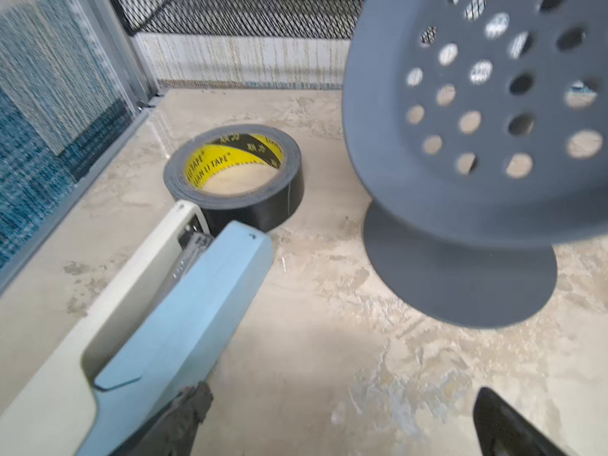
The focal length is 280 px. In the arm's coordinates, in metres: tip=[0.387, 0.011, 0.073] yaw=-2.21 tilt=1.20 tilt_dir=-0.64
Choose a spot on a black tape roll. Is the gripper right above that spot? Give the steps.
Black tape roll: at (261, 208)
Spot straight below the gripper: (337, 433)
Gap right in the image ~ -0.055 m
Gap up in the image ~ 0.125 m
Image right, in the arm's axes = (cos(yaw), sin(yaw)) = (cos(-2.21), sin(-2.21)) = (-0.597, -0.803)
Image up, in the arm's axes = (-sin(yaw), cos(yaw)) = (0.803, -0.597)
Move = gap right * image right + gap up * image up = -0.055 * (-0.597, -0.803) + 0.125 * (0.803, -0.597) = (0.133, -0.030) m
Target = tip + move = (0.387, 0.011) + (0.133, -0.030) = (0.520, -0.019) m
Distance to move = sqrt(0.133**2 + (-0.030)**2) = 0.136 m
Lined up (within 0.02 m)? 0.136 >= 0.02, so no
